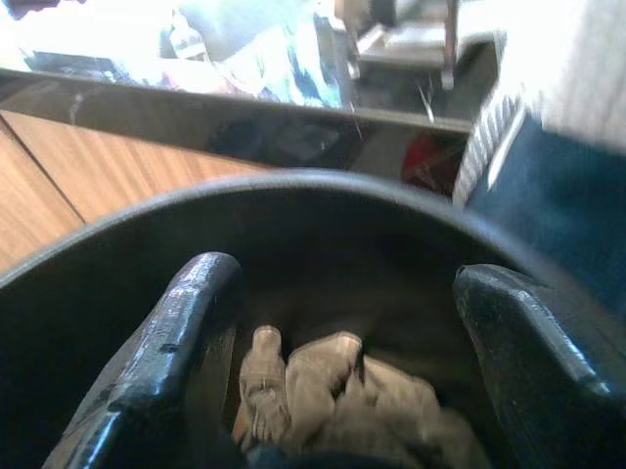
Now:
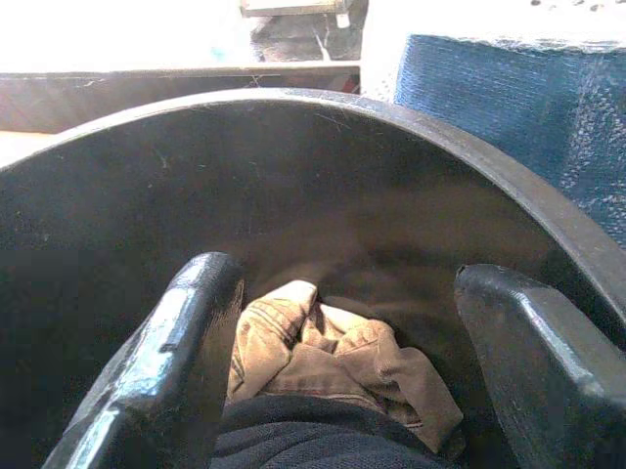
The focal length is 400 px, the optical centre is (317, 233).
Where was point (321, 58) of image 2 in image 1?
[425, 114]
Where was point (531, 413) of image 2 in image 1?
on the gripper
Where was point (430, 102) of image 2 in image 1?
[547, 189]
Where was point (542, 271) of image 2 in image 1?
on the gripper
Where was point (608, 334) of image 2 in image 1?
on the gripper
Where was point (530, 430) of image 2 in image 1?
on the gripper
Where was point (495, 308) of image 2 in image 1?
on the gripper
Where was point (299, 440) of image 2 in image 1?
out of view
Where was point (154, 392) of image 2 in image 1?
on the gripper
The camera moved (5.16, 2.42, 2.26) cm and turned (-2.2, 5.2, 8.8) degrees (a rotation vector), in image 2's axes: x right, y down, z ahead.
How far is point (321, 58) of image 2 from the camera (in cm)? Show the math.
In image 1: (425, 114)
Lens distortion: small
Without the rotation = (425, 114) rotated by (2.2, -5.2, -8.8) degrees = (368, 87)
Parallax in x = 368 - 321 = 47 px
Pixels from centre = 368 - 317 = 51 px
Depth = (focal length * move right - pixels from centre * move ahead) / parallax = (400 * 5.16 - 51 * 2.26) / 47 = (2064 - 115.26) / 47 = 1948.74 / 47 = 41.5 cm
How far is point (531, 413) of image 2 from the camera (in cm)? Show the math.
In image 1: it moves with the camera, so can't triangulate
Depth by eye: about 7.1 cm
